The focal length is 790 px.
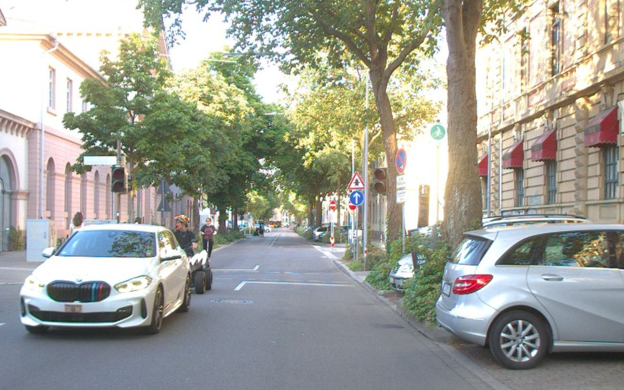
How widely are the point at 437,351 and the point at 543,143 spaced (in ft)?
55.2

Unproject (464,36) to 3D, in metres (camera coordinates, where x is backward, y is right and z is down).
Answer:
(-12.73, 2.43, -2.41)

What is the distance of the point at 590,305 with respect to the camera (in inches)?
343

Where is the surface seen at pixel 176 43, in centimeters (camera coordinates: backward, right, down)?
(-2045, -348, -370)

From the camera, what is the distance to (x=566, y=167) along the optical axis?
2475 cm

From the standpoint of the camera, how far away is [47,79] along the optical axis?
123ft

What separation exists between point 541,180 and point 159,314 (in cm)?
1915

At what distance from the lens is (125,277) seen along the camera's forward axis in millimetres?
10472

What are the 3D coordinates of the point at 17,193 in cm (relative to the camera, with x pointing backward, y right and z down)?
(-3448, -1284, -4)

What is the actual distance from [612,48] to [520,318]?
1469 cm

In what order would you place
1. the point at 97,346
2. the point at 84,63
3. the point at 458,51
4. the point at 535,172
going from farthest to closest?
the point at 84,63 > the point at 535,172 > the point at 458,51 > the point at 97,346

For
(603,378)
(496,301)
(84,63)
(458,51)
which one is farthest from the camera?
(84,63)

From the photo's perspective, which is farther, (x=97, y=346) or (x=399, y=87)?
(x=399, y=87)

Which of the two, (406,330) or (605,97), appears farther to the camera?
(605,97)

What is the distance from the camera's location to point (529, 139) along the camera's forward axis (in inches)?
1119

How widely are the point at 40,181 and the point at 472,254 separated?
101ft

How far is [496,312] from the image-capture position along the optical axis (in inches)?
345

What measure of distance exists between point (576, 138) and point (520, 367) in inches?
635

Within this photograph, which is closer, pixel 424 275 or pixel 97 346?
pixel 97 346

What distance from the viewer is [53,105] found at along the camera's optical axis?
38.8 metres

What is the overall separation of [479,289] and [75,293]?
524 centimetres

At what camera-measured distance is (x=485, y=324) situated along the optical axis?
8758 millimetres

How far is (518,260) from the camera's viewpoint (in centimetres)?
894
